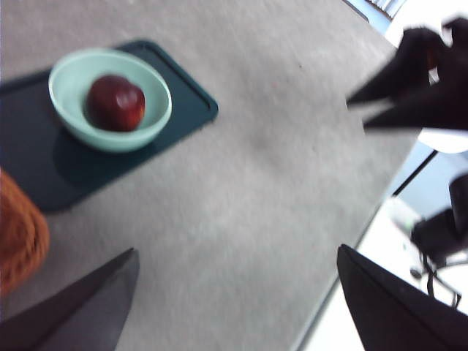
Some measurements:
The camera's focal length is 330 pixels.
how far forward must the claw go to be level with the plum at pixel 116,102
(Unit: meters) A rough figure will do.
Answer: ~0.25 m.
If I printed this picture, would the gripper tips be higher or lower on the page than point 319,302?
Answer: Higher.
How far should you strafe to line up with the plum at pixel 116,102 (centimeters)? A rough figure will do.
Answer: Left: 13 cm.
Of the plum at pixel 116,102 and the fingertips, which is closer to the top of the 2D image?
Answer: The plum at pixel 116,102.
